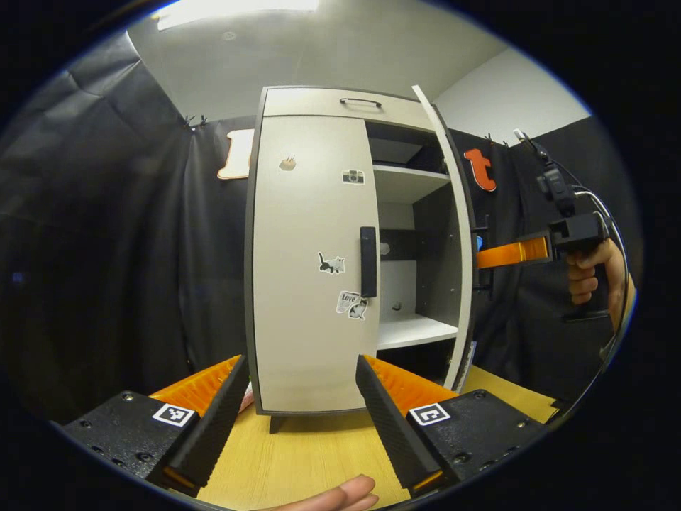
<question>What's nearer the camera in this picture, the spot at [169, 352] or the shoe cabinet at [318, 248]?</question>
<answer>The shoe cabinet at [318, 248]</answer>
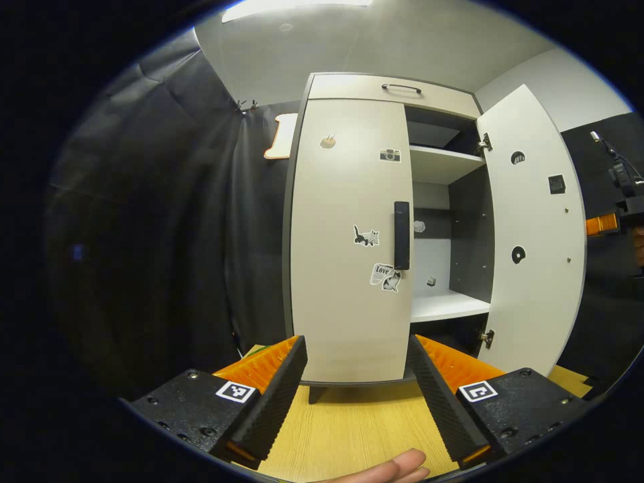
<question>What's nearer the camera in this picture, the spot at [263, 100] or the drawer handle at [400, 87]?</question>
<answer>The drawer handle at [400, 87]</answer>
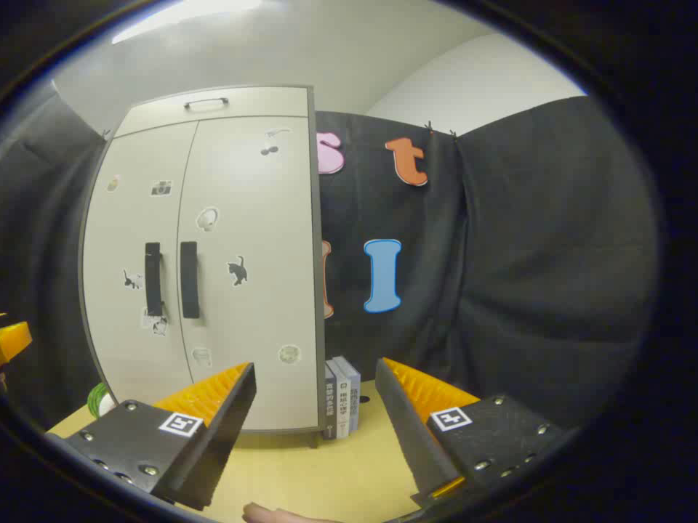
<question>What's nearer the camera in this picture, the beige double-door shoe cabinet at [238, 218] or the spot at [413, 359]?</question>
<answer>The beige double-door shoe cabinet at [238, 218]</answer>
